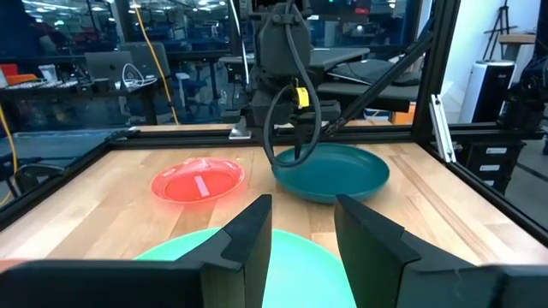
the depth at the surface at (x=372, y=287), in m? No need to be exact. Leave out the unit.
0.07
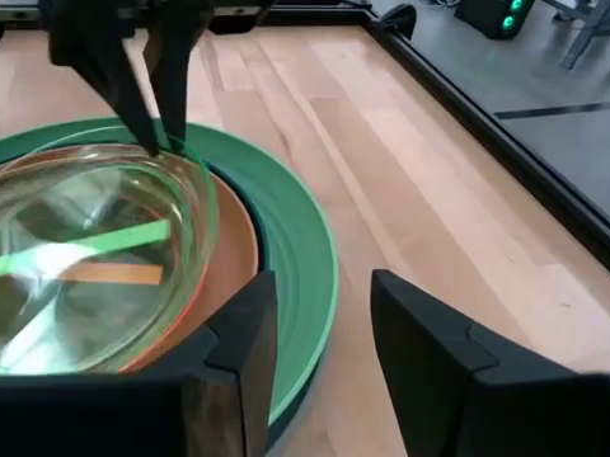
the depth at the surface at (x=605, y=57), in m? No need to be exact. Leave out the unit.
3.49
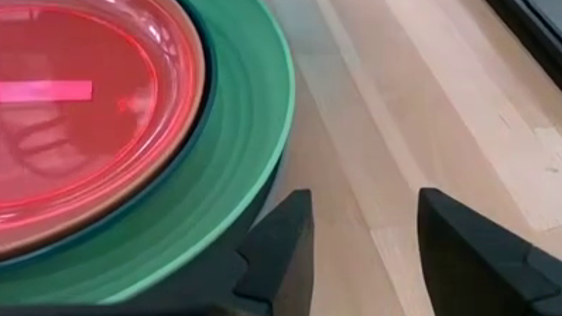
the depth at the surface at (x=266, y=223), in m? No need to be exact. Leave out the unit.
0.09
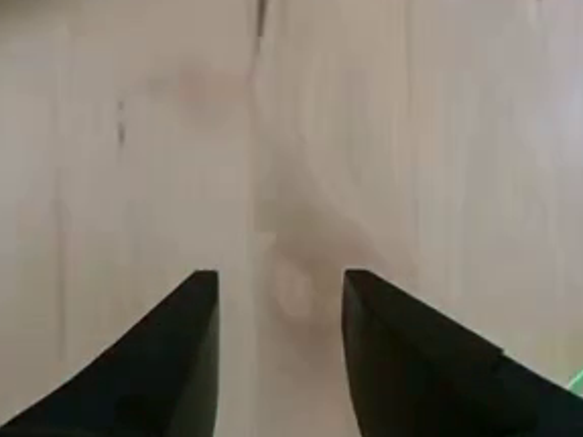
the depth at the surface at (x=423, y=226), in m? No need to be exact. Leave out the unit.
0.19
